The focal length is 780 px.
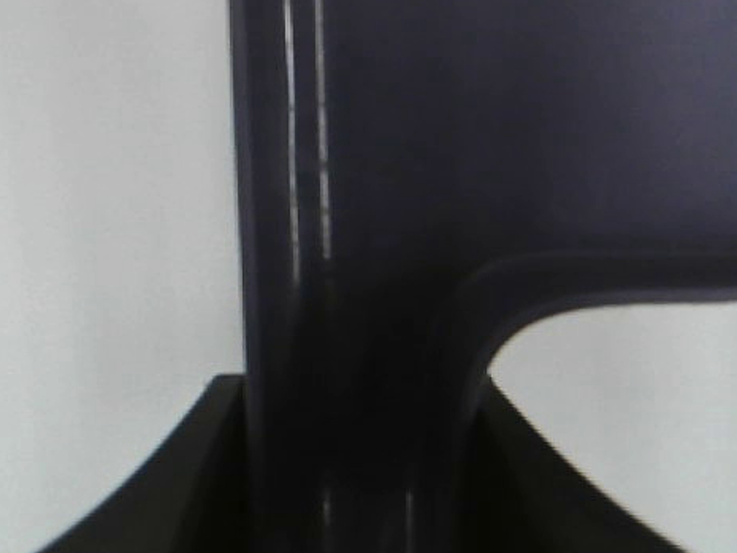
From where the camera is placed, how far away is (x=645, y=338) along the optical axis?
0.242 m

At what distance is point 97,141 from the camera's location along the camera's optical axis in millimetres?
224

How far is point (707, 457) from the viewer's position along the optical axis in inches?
9.69

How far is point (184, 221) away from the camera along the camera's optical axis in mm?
228

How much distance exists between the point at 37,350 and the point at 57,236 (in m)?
0.033

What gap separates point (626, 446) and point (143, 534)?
0.642ft

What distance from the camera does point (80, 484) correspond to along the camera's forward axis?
0.229 metres

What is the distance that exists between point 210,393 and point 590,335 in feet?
0.520

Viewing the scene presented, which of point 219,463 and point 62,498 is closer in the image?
point 219,463

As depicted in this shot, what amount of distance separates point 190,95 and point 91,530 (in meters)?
0.168

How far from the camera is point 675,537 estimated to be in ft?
0.809

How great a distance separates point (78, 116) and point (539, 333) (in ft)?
0.494

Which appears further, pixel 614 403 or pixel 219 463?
pixel 614 403

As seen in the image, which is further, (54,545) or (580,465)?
(580,465)

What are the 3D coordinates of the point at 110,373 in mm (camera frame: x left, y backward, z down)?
(75, -228, 28)

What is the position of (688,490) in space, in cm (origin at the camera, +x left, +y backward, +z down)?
(-9.7, -24.6, 6.4)

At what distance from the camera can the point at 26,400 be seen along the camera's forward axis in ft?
0.743

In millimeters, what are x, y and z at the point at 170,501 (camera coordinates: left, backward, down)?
(21, -83, 23)

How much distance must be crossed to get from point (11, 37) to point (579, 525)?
0.683ft

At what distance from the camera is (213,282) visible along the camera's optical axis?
22.9 cm

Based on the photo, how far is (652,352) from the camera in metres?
0.243
